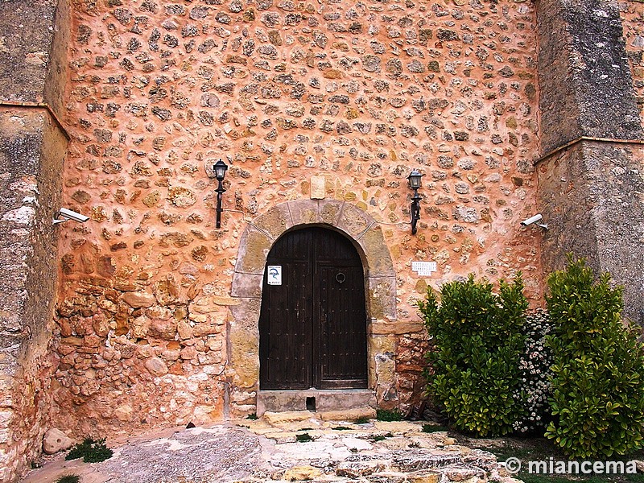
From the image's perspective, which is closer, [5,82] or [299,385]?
[5,82]

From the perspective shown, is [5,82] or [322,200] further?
[322,200]

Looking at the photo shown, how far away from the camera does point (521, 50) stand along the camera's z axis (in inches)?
245

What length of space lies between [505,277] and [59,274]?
4.48m

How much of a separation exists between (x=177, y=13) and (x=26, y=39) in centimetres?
148

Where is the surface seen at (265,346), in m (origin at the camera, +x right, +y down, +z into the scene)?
(-0.57, 1.05, 5.49)

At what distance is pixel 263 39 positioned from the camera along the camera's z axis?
5.69m

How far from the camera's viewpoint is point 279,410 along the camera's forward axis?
5281 mm

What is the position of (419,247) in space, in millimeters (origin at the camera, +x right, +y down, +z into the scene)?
(1024, 63, 5734)

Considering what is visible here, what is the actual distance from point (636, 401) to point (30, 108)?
532cm

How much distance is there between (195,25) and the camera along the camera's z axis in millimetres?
5574

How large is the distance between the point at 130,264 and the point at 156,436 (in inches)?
62.3

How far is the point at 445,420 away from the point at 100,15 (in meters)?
5.21

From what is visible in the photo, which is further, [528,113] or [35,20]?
[528,113]

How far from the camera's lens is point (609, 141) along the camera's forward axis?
5.55m

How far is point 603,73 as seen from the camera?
5.76 metres

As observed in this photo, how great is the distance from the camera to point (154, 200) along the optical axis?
5.29 m

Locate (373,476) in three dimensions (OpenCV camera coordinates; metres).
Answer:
(0.35, 1.61, 3.75)

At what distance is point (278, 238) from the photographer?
5.46 meters

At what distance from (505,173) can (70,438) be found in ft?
16.7

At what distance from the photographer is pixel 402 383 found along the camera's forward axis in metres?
5.52
